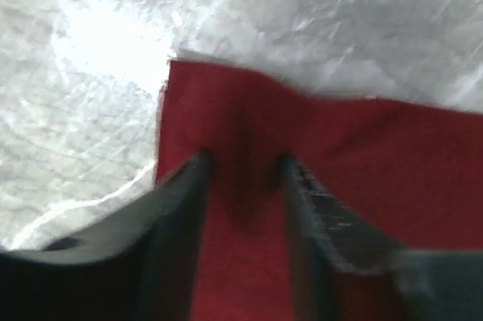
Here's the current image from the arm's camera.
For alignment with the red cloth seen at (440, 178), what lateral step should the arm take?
6.6 cm right
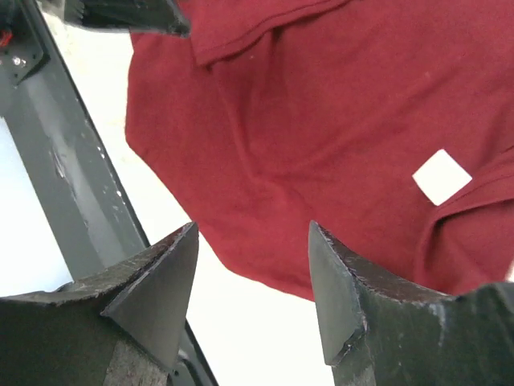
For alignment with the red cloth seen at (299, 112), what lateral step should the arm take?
3.8 cm right
